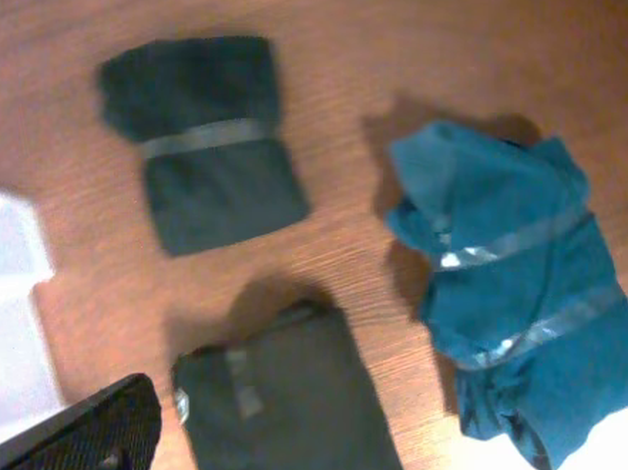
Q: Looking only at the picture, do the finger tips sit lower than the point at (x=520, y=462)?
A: no
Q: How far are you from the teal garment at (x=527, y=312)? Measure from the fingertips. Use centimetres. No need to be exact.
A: 22
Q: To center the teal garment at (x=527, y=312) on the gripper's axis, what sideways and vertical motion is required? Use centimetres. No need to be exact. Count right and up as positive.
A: 9, -10
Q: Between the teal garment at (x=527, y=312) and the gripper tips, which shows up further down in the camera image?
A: the gripper tips
